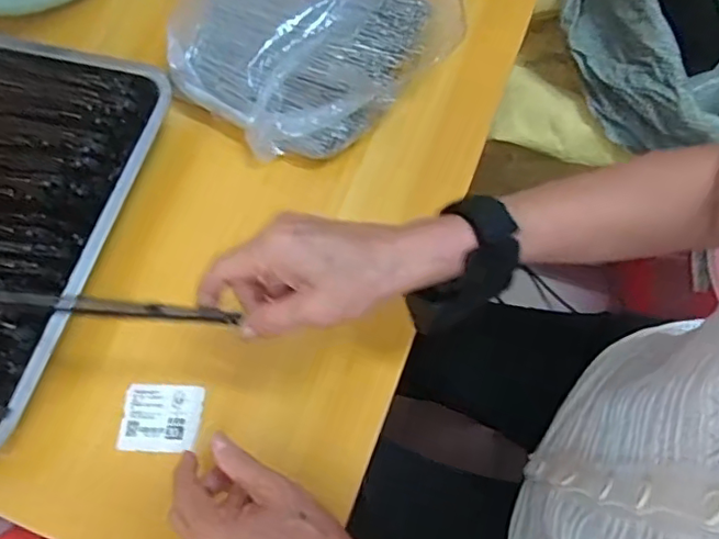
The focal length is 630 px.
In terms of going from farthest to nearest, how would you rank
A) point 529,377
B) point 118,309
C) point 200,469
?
point 529,377, point 200,469, point 118,309

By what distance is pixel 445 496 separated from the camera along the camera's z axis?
0.54 metres

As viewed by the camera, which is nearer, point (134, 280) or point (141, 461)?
point (141, 461)

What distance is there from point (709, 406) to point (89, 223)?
44.4 centimetres

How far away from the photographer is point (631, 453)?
353 millimetres

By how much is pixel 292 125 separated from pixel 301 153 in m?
0.03

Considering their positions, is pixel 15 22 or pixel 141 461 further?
pixel 15 22

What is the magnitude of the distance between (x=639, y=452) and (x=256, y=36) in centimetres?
45.5

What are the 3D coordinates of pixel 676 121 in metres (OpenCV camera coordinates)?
(0.341, -0.159, 0.676)

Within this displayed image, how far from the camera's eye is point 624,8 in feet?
2.22

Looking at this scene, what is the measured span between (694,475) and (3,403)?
427mm

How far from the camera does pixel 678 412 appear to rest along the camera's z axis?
1.021 feet

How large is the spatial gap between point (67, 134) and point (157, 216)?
118 millimetres

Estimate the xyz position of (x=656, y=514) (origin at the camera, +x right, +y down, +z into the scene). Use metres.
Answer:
(0.144, 0.119, 0.301)

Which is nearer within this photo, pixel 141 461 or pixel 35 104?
pixel 141 461

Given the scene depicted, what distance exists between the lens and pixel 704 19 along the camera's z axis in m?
0.80

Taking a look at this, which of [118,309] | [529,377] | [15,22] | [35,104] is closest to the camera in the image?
[118,309]

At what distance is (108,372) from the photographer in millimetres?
478

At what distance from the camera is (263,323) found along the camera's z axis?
1.181 ft

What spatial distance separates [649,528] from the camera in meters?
0.30

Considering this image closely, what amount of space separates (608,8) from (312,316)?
557 millimetres

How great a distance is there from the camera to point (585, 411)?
1.572 ft

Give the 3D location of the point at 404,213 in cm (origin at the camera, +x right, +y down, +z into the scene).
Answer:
(4.1, -5.2, 58.5)
